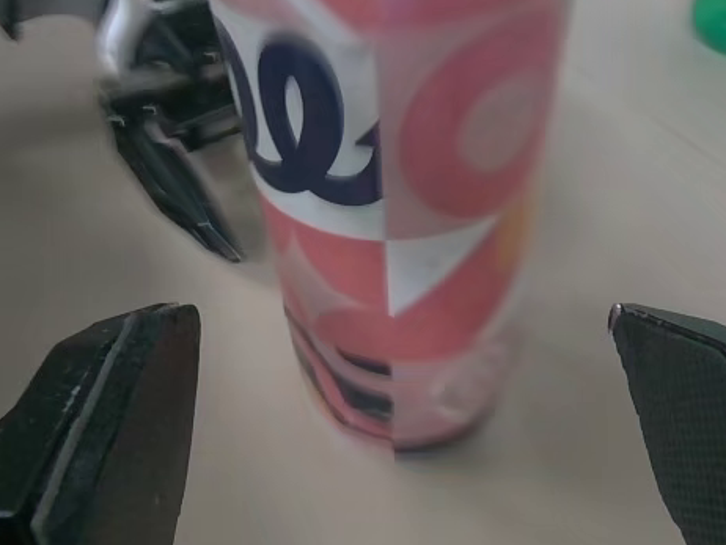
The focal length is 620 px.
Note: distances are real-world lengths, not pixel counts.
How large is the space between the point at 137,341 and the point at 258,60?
5.2 cm

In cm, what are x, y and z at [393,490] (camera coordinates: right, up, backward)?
(0.9, -6.4, -18.4)

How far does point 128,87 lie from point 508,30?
0.603ft

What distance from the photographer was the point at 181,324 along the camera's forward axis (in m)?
0.090

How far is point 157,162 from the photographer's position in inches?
9.25

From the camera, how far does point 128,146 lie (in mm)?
238

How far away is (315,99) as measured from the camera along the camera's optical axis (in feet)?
0.330

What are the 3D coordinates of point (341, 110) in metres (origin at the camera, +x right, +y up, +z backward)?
(-0.004, 0.026, -0.100)

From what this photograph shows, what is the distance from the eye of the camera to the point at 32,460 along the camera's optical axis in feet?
0.187

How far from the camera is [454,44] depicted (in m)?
0.093

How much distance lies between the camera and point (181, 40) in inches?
8.90

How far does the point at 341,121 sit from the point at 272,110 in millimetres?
14

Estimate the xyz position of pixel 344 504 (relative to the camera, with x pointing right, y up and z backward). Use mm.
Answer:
(-5, -68, -181)

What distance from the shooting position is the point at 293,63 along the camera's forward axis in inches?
3.84

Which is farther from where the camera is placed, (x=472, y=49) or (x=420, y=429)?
(x=420, y=429)

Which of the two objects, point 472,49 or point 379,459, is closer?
point 472,49

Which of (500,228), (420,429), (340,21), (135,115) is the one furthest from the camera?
(135,115)

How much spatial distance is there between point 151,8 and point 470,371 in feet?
0.571

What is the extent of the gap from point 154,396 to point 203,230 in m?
0.172

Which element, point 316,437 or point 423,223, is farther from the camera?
point 316,437

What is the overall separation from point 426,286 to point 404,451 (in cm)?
7.7

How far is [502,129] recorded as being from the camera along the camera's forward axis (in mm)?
108

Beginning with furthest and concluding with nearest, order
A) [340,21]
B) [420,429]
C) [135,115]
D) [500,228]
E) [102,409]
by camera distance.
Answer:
[135,115] > [420,429] > [500,228] > [340,21] > [102,409]
